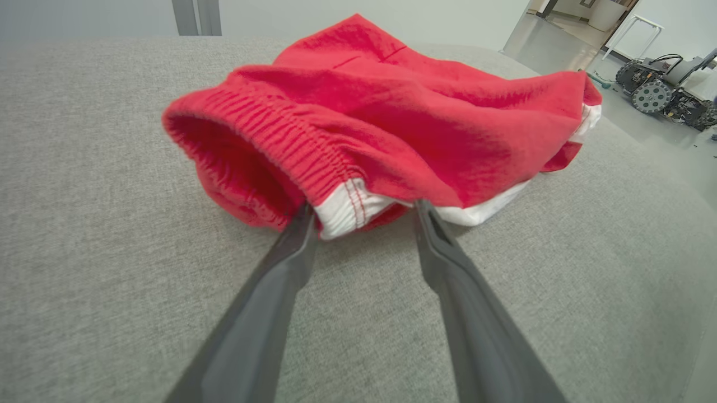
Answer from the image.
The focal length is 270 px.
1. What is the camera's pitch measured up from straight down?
40°
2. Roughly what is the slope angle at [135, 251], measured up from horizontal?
0°
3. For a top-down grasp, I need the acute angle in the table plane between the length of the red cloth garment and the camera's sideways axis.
22°
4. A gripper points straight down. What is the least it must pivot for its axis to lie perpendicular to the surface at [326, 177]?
34°
